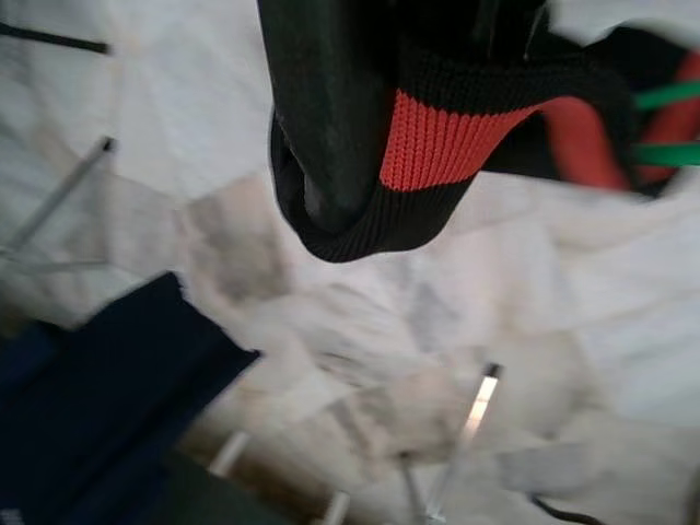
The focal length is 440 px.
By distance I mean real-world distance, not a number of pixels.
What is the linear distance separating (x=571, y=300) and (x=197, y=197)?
0.834m

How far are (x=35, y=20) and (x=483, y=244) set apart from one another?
106.0 centimetres

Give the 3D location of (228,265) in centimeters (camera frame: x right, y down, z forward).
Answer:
(-30.3, -1.4, 109.0)

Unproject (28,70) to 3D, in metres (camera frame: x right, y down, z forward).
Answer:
(-0.747, -0.467, 1.011)

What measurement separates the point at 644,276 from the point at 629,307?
6.7cm

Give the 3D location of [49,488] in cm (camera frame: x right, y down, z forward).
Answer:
(-42.7, 31.0, 61.9)

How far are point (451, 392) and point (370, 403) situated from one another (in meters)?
0.230

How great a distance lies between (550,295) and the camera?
0.843 m

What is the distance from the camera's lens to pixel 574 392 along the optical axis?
2.985ft

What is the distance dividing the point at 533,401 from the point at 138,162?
1.060m

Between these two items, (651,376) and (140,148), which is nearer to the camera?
(651,376)

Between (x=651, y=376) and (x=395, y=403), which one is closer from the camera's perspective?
(x=651, y=376)

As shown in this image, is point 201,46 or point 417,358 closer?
point 201,46

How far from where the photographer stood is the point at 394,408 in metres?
1.134

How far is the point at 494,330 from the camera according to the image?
3.004 feet

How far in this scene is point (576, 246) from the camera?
791mm

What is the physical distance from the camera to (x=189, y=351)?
859 millimetres

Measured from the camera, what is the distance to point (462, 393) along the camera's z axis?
1025mm

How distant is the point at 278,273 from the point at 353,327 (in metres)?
0.221

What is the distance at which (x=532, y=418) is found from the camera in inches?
38.52

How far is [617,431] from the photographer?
0.916m
